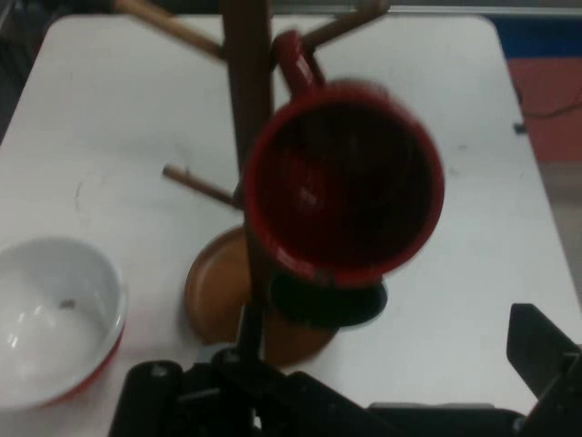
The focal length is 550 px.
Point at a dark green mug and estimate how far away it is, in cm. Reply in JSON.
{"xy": [328, 302], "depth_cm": 42.7}
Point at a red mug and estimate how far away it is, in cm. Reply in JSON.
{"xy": [343, 182], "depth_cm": 36.3}
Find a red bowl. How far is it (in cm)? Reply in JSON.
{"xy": [54, 320], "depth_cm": 50.1}
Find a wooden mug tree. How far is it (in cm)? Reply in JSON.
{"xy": [247, 109], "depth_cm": 30.3}
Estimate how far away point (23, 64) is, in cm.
86.5
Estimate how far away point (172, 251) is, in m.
0.555
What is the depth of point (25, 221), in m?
0.580
